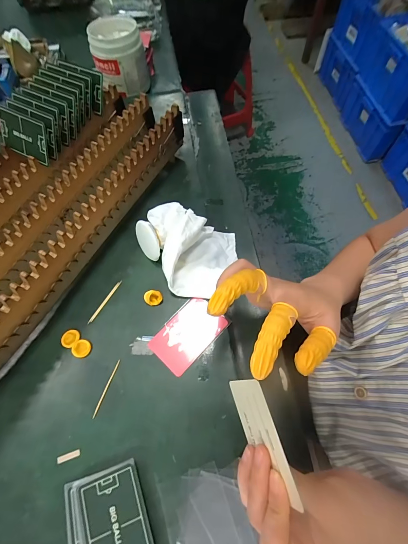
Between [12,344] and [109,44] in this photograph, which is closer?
[12,344]

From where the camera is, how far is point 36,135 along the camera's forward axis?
0.334 metres

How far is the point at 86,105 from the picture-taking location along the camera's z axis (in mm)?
373

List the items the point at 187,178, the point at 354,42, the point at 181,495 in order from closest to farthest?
the point at 181,495 → the point at 187,178 → the point at 354,42

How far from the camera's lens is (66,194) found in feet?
1.112

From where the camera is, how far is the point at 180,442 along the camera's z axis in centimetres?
27.3

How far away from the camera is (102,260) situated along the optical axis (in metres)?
0.367

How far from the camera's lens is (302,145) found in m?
1.481

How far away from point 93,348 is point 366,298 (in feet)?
0.990

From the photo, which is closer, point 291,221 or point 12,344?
point 12,344

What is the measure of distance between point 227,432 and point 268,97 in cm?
178.5

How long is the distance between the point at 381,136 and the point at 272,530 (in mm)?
1640

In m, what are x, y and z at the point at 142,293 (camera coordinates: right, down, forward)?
(-0.080, 0.027, 0.346)

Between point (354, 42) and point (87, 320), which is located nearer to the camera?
point (87, 320)

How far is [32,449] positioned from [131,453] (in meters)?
0.102

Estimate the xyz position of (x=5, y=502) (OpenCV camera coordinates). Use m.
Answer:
(-0.189, 0.218, 0.256)

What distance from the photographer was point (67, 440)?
278mm

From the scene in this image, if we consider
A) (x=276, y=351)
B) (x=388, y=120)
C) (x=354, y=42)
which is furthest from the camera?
(x=354, y=42)

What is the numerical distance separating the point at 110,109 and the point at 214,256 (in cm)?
27.8

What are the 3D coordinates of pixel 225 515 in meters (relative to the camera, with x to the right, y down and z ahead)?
(0.020, 0.225, 0.249)

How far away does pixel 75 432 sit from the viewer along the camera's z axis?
281 millimetres

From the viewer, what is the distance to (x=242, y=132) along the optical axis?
4.822 ft

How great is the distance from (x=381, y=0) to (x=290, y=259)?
4.733ft
